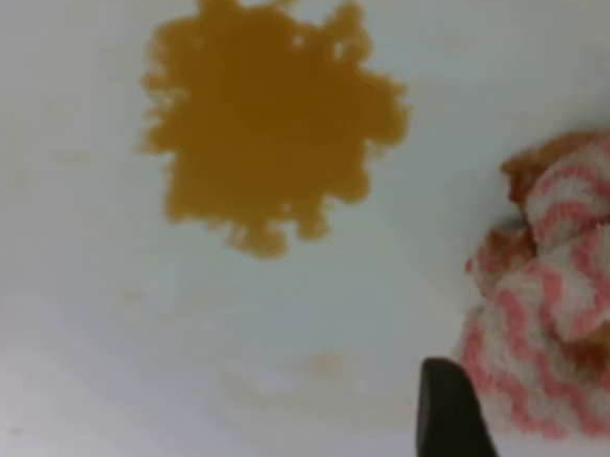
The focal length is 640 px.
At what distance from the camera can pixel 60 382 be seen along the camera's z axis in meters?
0.274

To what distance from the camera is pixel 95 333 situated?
10.75 inches

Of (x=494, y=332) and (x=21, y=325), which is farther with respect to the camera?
(x=21, y=325)

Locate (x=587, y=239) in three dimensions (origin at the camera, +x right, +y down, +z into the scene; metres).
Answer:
(0.085, 0.003, 0.196)

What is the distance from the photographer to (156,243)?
0.889 feet

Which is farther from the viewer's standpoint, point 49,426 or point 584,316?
point 49,426

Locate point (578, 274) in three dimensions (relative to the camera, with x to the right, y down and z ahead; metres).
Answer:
(0.080, 0.014, 0.190)

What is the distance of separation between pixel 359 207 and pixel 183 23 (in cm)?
10.8

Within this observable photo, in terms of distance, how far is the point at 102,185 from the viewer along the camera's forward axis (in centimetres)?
27.5

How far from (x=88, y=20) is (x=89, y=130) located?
0.157 feet

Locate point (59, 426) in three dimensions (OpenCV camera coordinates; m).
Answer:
(-0.105, 0.085, 0.274)

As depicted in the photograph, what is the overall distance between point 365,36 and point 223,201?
0.089 metres

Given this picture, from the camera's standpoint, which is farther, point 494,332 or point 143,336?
point 143,336

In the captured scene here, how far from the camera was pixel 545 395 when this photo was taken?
19.2 centimetres

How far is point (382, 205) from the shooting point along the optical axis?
0.258 m

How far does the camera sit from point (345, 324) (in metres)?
0.258

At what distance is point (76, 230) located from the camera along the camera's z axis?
276 millimetres

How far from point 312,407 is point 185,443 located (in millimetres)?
56

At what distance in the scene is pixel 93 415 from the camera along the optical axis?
272 millimetres

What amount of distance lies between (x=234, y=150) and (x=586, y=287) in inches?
5.73

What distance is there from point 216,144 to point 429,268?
102mm
